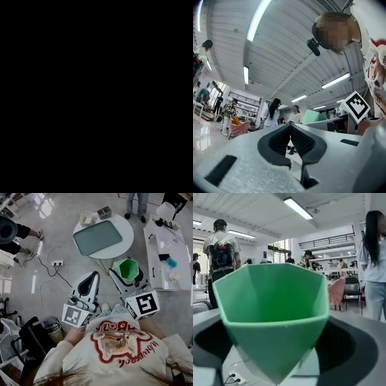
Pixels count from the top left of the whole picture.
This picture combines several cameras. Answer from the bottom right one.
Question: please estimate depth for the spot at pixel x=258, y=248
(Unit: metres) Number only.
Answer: 5.26

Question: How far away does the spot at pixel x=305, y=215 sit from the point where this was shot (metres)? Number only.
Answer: 2.46

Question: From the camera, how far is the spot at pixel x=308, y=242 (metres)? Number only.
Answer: 5.97

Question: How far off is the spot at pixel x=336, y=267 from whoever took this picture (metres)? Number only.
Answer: 3.65

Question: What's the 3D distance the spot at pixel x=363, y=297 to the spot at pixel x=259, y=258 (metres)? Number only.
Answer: 4.77

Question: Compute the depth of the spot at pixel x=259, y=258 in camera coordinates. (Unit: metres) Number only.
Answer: 5.38

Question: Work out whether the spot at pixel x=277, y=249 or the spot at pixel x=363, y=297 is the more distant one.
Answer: spot at pixel x=277, y=249

